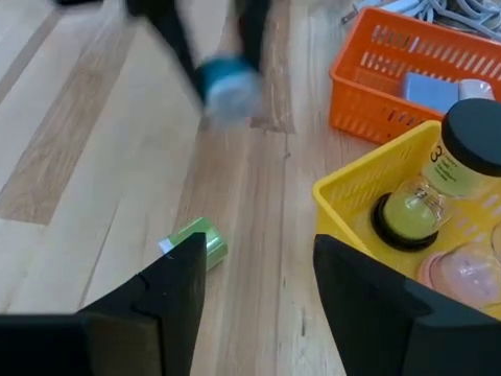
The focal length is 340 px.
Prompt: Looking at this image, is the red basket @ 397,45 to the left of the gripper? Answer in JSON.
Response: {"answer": false}

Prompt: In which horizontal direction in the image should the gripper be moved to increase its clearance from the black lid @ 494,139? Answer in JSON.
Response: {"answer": "left"}

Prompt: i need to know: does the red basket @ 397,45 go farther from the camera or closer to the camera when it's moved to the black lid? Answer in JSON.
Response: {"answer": "closer"}

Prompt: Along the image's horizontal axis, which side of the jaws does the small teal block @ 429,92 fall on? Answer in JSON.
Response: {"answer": "right"}

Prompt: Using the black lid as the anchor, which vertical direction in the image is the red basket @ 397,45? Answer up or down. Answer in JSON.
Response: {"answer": "up"}

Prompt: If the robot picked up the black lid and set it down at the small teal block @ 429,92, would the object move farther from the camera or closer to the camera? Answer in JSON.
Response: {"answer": "farther"}

